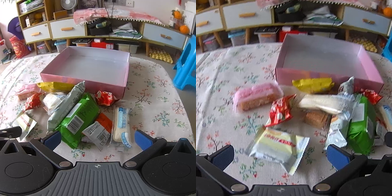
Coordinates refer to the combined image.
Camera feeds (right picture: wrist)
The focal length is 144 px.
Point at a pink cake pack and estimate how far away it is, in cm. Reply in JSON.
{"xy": [256, 95], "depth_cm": 26.3}
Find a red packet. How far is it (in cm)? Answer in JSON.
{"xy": [280, 110], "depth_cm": 23.4}
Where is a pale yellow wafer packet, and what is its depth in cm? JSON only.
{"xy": [279, 147], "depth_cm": 19.8}
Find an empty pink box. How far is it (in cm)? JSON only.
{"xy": [293, 72], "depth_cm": 28.2}
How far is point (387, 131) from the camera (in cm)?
22.4
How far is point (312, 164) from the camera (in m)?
0.207
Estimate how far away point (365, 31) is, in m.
0.894
